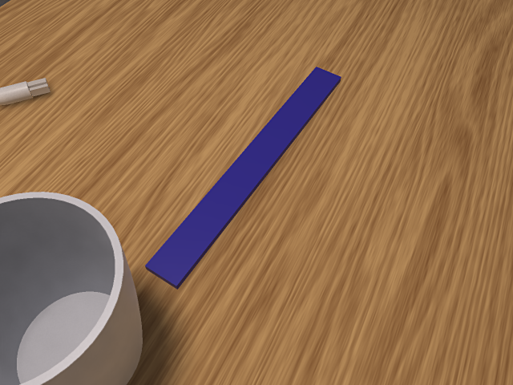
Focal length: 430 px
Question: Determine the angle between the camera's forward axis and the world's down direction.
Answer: 35 deg

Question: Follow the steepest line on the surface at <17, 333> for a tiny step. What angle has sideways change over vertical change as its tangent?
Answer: 9 deg

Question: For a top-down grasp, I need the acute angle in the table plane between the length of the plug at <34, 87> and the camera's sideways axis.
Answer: 25 deg

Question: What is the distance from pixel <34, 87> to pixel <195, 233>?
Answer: 0.200 m

